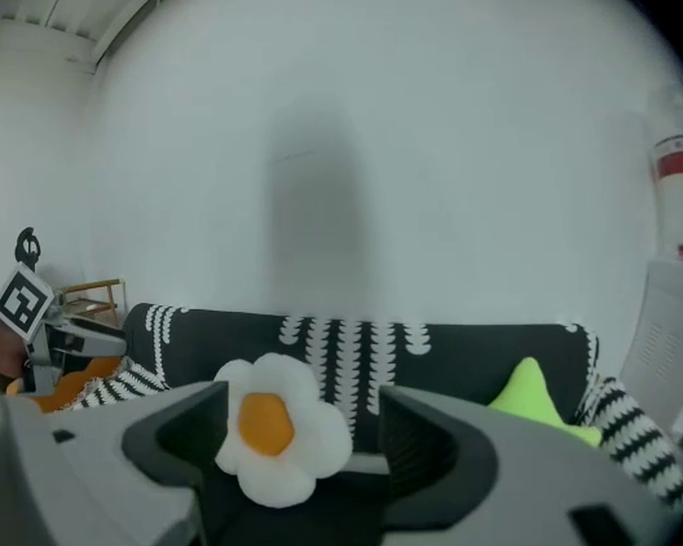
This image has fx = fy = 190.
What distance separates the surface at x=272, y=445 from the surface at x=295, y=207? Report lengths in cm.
49
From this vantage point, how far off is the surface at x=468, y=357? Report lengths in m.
0.32
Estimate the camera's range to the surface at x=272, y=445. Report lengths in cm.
26
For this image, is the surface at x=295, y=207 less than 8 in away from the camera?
no
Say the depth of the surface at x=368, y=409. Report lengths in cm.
33
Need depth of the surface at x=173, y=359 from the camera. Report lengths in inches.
17
